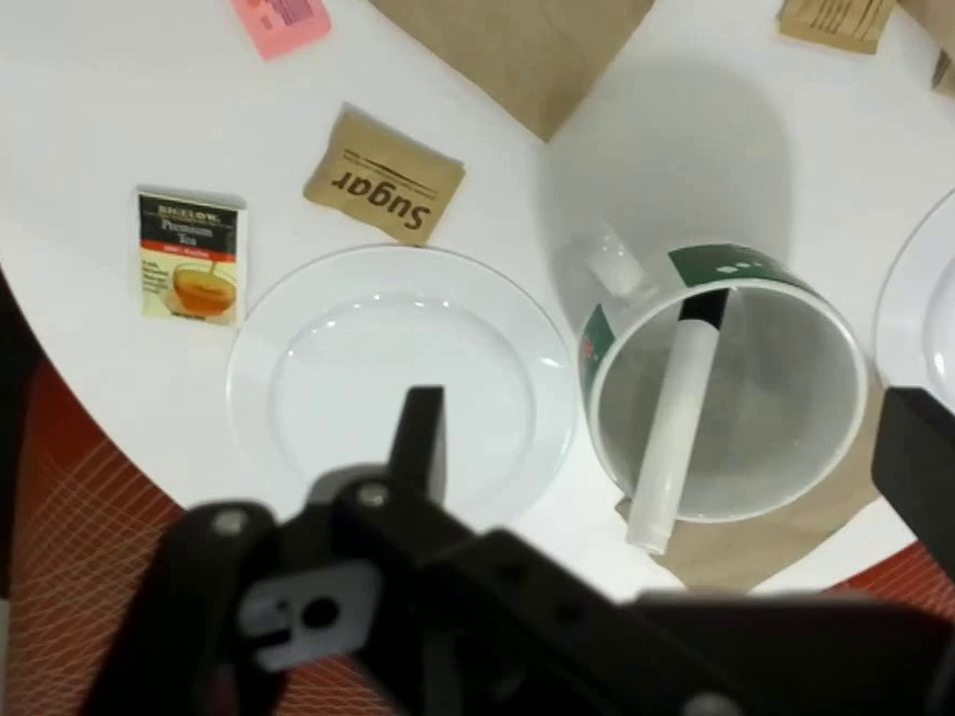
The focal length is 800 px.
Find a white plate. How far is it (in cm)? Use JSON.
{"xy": [393, 330], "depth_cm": 40.9}
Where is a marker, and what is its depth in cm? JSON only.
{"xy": [675, 427], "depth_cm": 33.9}
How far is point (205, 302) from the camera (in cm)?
39.9
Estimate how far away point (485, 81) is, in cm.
36.1
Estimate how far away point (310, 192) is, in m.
0.379
